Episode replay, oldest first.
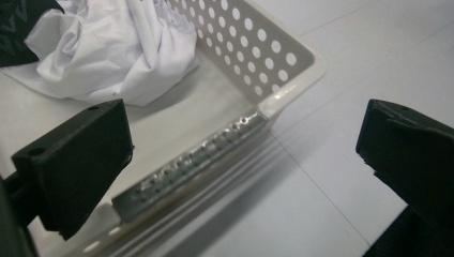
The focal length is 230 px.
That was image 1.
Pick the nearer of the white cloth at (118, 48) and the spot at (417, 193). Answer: spot at (417, 193)
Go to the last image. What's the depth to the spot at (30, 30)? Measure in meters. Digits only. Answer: 0.189
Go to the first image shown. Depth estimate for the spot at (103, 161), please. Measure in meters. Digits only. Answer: 0.074
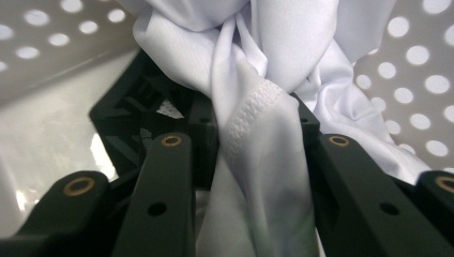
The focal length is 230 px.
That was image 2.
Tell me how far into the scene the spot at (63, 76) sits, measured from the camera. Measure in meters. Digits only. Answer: 0.130
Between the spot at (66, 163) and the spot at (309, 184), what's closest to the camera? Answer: spot at (309, 184)
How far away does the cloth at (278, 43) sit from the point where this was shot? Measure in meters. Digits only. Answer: 0.090
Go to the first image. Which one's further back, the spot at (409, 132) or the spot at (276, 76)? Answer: spot at (276, 76)
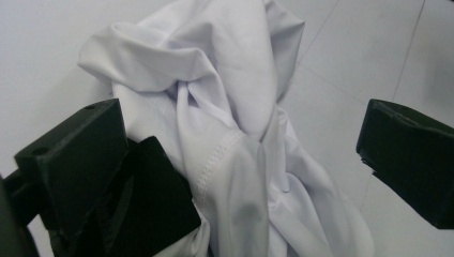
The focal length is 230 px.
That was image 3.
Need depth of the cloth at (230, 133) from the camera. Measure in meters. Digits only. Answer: 0.096
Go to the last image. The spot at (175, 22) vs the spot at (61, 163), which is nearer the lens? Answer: spot at (61, 163)
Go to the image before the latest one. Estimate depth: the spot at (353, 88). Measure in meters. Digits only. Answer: 0.128
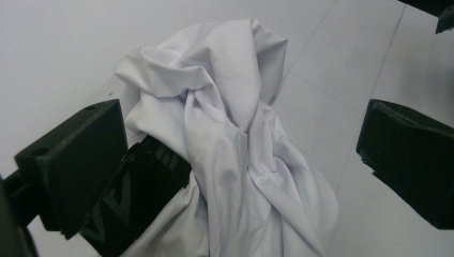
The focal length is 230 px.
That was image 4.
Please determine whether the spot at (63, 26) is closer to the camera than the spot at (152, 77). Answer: no
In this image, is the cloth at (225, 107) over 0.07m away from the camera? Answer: yes
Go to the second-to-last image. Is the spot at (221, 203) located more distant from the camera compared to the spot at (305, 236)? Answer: no
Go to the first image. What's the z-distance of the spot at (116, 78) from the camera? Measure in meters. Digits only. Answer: 0.188
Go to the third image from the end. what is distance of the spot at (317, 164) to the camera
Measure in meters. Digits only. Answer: 0.077
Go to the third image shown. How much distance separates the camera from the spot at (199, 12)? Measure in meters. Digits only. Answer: 0.124
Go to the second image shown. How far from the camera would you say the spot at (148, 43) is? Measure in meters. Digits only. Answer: 0.096
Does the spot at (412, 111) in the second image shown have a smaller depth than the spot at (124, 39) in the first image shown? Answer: yes
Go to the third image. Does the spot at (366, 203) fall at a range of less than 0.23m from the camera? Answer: yes
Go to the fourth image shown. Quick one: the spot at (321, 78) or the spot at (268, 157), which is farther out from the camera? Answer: spot at (321, 78)
